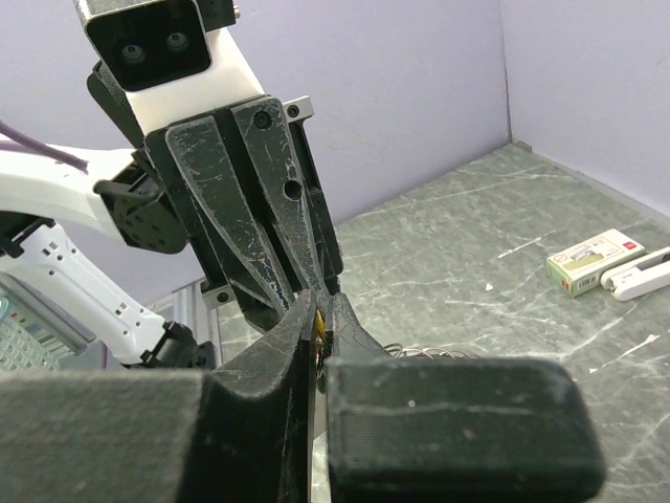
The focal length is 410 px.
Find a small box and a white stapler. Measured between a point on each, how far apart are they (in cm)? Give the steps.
Small box: at (576, 267), depth ≈ 55.9 cm
White stapler: at (643, 275), depth ≈ 53.0 cm
Offset in the image plane ≈ 7.2 cm
Depth offset = 55.9 - 53.0 = 2.9 cm
Total distance = sqrt(offset in the image plane^2 + depth offset^2) = sqrt(7.2^2 + 2.9^2) = 7.8 cm
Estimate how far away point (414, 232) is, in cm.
78.1
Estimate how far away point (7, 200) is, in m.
0.358
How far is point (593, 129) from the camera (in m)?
0.697
